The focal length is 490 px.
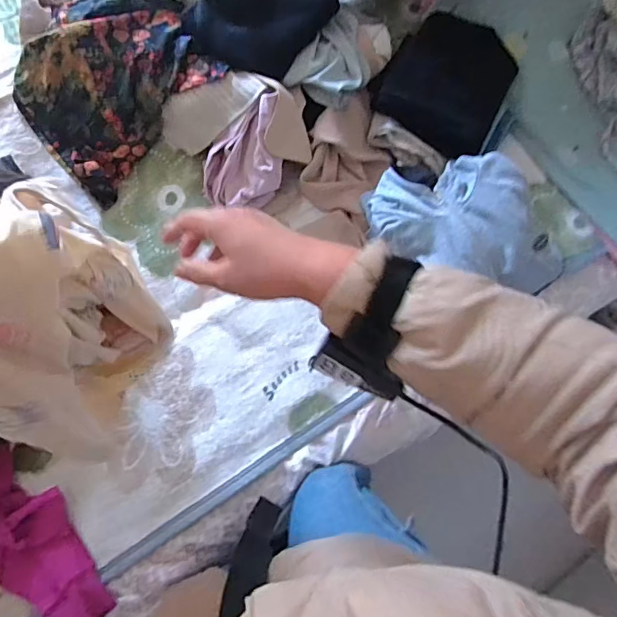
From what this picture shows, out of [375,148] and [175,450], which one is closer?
[175,450]

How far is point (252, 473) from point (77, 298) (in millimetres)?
533

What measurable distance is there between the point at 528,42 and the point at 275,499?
0.998 meters

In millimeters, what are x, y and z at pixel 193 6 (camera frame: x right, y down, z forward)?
(-216, -565, 844)

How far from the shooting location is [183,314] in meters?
0.903

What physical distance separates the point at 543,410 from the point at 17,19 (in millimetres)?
1182

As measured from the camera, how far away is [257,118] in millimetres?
856

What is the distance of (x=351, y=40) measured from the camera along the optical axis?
0.910 metres

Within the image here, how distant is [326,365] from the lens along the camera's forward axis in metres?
0.389

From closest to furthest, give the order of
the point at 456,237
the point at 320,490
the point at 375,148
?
the point at 320,490, the point at 456,237, the point at 375,148

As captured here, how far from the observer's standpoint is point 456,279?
33.0 centimetres

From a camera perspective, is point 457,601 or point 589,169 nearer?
point 457,601

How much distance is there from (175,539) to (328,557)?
471 mm

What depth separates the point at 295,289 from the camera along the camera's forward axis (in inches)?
13.87

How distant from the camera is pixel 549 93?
98.9 centimetres

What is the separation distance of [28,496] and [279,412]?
419 mm

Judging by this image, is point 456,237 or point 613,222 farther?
point 613,222

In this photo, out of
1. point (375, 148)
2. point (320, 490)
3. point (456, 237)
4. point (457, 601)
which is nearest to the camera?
point (457, 601)

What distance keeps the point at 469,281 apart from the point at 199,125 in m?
0.714

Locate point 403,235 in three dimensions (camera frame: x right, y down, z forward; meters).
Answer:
(0.162, -0.130, 0.861)

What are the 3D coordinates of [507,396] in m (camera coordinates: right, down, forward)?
(0.117, 0.050, 0.315)

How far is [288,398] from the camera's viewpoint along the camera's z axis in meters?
0.876

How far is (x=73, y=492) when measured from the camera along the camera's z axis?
0.795 metres
